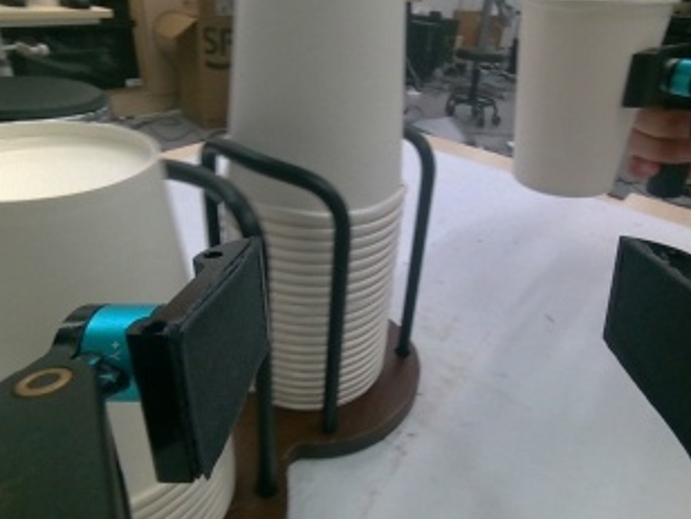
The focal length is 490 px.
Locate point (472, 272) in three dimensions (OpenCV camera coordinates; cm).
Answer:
(9.7, 1.0, 36.3)

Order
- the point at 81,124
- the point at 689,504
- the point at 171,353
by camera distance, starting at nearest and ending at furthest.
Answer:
the point at 171,353, the point at 81,124, the point at 689,504

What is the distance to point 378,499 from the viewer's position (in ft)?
0.665

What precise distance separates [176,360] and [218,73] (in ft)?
8.779

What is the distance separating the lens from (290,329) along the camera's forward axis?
0.202 metres

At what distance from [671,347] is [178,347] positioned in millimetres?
81

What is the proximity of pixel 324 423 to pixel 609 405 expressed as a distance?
0.520 feet

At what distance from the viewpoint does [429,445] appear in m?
0.227

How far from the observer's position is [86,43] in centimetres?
250.9

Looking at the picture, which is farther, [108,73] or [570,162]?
[108,73]

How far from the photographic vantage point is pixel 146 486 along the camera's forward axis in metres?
0.139

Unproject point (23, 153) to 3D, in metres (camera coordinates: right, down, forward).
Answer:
(-0.079, -0.026, 0.128)

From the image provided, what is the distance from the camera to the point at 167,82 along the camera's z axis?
270.1 cm

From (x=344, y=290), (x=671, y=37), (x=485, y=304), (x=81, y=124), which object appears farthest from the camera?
(x=485, y=304)

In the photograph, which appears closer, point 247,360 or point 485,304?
point 247,360

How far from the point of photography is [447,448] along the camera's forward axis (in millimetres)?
226

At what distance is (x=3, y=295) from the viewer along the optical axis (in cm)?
11.0

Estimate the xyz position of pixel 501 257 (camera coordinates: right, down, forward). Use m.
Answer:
(0.128, -0.002, 0.387)

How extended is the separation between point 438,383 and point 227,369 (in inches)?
7.75

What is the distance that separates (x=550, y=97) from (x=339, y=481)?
7.89 inches

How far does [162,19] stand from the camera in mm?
2511

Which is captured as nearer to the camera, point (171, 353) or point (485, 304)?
point (171, 353)

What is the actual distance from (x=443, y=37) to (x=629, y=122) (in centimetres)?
376.0
